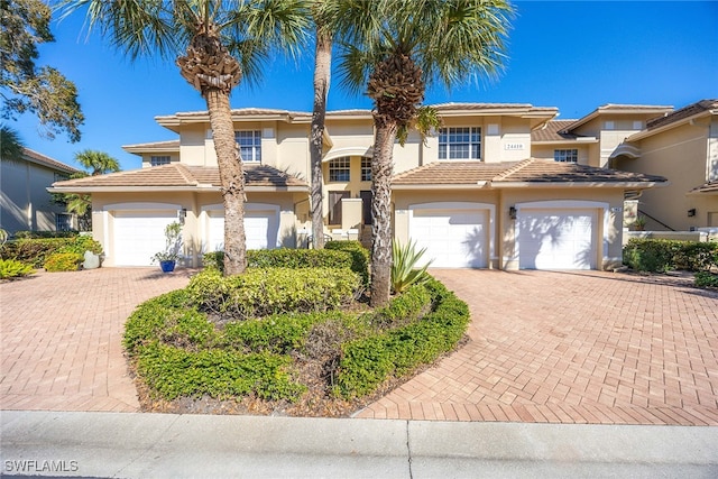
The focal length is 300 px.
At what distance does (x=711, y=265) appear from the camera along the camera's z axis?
37.1 feet

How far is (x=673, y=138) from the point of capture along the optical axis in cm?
1762

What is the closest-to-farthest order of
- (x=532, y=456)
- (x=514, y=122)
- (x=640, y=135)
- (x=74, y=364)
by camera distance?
(x=532, y=456) → (x=74, y=364) → (x=514, y=122) → (x=640, y=135)

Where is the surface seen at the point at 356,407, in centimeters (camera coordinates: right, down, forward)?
(-3, 196, 354)

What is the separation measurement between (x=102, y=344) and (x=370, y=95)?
6.89 meters

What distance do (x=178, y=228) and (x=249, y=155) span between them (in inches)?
189

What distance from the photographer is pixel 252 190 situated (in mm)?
12414

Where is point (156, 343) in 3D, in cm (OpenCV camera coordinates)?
(-278, 143, 417)

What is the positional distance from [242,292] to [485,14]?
7.17 metres

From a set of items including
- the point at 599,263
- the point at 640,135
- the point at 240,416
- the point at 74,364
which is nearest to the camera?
the point at 240,416

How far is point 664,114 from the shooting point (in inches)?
767

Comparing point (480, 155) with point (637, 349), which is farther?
point (480, 155)

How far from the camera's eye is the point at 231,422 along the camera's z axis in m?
3.25

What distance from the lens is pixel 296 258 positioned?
8859mm

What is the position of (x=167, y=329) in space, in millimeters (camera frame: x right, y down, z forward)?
(-2812, 1320, 4461)

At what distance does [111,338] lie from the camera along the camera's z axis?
5648 millimetres

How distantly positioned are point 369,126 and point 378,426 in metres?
16.4

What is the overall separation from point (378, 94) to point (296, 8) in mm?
3125

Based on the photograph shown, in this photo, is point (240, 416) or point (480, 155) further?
point (480, 155)

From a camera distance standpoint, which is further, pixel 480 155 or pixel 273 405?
pixel 480 155

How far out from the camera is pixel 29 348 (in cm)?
521

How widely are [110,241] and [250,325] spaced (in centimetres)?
1296

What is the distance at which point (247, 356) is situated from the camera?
3836 millimetres
